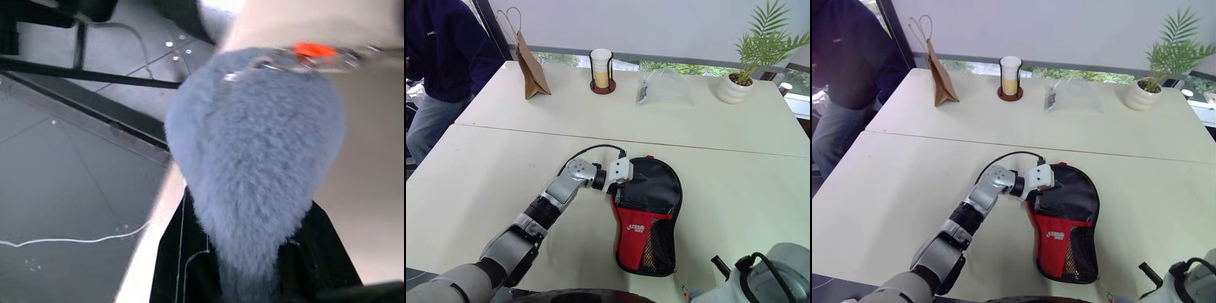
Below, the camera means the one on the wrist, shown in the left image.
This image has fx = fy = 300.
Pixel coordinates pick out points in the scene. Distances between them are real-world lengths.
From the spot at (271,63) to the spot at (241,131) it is 0.02m.
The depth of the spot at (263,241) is 0.06m.
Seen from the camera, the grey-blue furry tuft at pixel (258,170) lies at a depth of 0.06m.
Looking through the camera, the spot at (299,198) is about 0.06m away.
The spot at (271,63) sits 0.07m from the camera.
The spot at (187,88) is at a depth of 0.08m.
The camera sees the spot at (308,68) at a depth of 0.08m.
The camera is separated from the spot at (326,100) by 0.07m.
